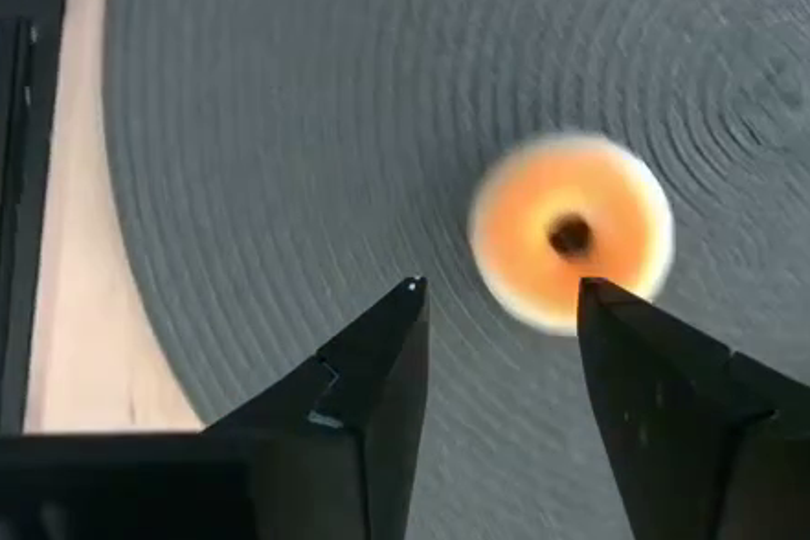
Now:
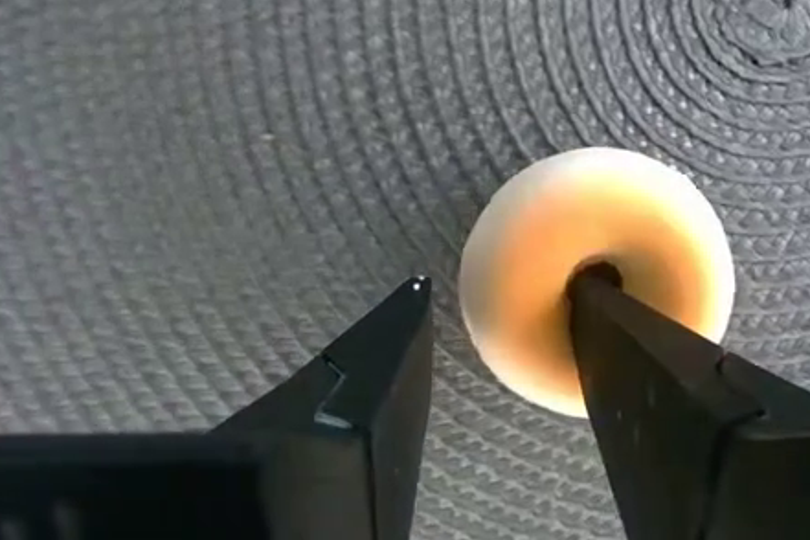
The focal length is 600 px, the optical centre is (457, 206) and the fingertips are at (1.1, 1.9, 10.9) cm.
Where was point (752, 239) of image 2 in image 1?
[721, 272]
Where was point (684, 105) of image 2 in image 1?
[698, 160]
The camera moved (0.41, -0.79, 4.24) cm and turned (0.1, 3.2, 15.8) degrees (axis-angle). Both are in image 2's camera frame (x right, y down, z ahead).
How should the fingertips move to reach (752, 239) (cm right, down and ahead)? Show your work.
Same point in image 1: (721, 272)
Lens distortion: small
With the camera's turn undone = (721, 272) rotated by (-0.1, -3.2, -15.8) degrees = (690, 203)
Parallax in x = 690 - 752 = -62 px
Pixels from centre = 690 - 457 = 233 px
Depth = (focal length * move right - pixels from centre * move ahead) / parallax = (600 * 0.41 - 233 * 4.24) / (-62) = (246 - 987.92) / (-62) = -741.92 / (-62) = 12.0 cm
Right of the camera = (x - centre x) * depth / focal length = (752 - 457) * 12.0 / 600 = 5.9 cm
Down from the camera = (y - centre y) * depth / focal length = (239 - 206) * 12.0 / 600 = 0.7 cm
From the fingertips = (right, down, depth) - fingertips = (5.9, 0.7, 12.0) - (1.1, 1.9, 10.9) = (4.8, -1.2, 1.1) cm
Between the fingers? maybe
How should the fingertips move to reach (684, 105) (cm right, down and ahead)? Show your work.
Same point in image 1: (698, 160)
Lens distortion: small
With the camera's turn undone = (698, 160) rotated by (-0.1, -3.2, -15.8) degrees = (639, 104)
Parallax in x = 639 - 684 = -45 px
Pixels from centre = 639 - 457 = 182 px
Depth = (focal length * move right - pixels from centre * move ahead) / parallax = (600 * 0.41 - 182 * 4.24) / (-45) = (246 - 771.68) / (-45) = -525.68 / (-45) = 11.7 cm
Right of the camera = (x - centre x) * depth / focal length = (684 - 457) * 11.7 / 600 = 4.4 cm
Down from the camera = (y - centre y) * depth / focal length = (105 - 206) * 11.7 / 600 = -2.0 cm
From the fingertips = (right, down, depth) - fingertips = (4.4, -2.0, 11.7) - (1.1, 1.9, 10.9) = (3.3, -3.9, 0.8) cm
Between the fingers? no
